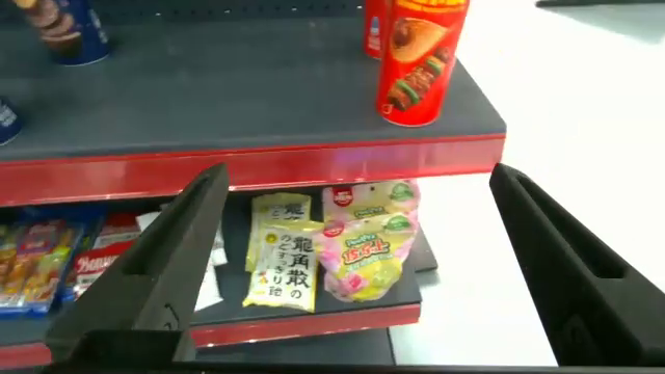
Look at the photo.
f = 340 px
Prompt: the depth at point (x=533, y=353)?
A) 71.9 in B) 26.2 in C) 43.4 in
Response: C

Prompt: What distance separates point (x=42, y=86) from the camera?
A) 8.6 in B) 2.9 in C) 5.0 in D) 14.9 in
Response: D

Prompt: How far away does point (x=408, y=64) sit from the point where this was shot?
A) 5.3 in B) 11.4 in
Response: B

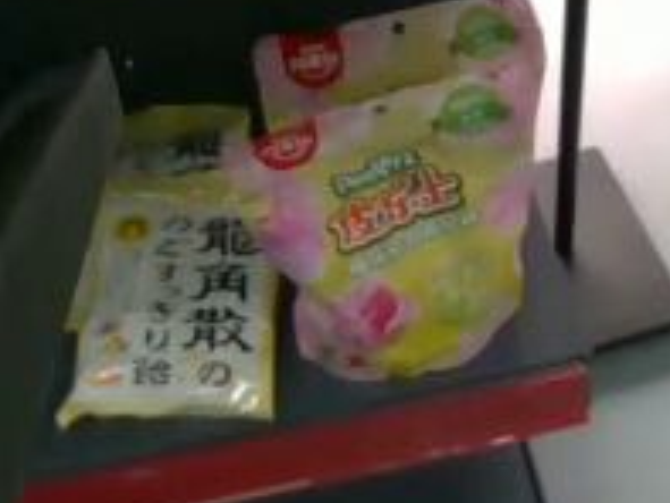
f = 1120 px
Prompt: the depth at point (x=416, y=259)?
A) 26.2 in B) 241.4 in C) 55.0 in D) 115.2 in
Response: A

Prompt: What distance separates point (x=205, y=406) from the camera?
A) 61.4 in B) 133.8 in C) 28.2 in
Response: C

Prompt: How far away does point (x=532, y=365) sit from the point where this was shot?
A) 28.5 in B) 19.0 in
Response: A

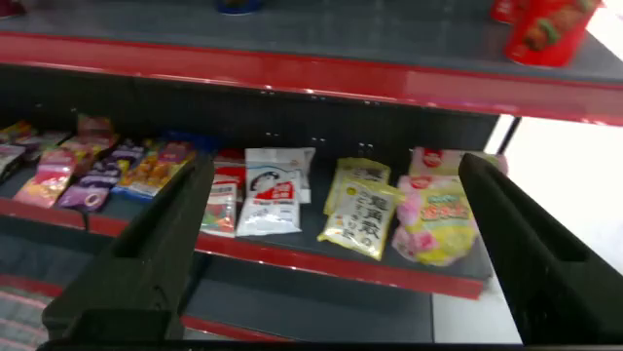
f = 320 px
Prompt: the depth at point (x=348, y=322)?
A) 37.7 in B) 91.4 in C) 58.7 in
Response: A

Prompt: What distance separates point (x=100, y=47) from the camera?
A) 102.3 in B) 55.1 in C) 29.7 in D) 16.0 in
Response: D

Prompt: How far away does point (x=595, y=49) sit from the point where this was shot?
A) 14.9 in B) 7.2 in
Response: A

